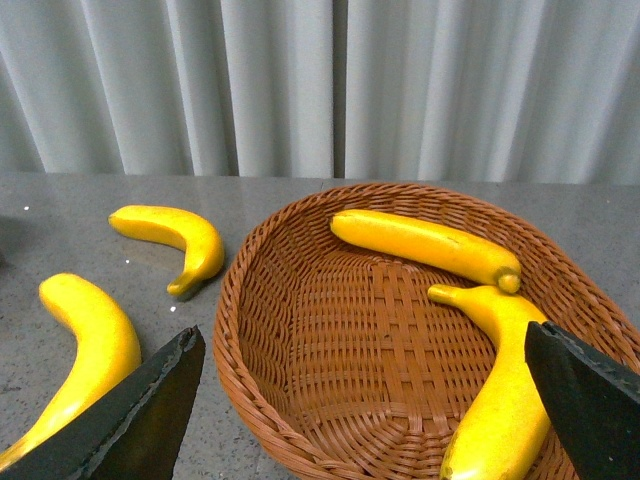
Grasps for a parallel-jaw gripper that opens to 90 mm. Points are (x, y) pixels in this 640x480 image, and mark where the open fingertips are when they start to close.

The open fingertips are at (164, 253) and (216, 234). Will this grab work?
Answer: Yes

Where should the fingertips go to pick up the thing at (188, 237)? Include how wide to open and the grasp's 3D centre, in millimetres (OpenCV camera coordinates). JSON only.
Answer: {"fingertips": [[152, 255], [226, 232]], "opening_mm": 86, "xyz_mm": [-145, -1, 445]}

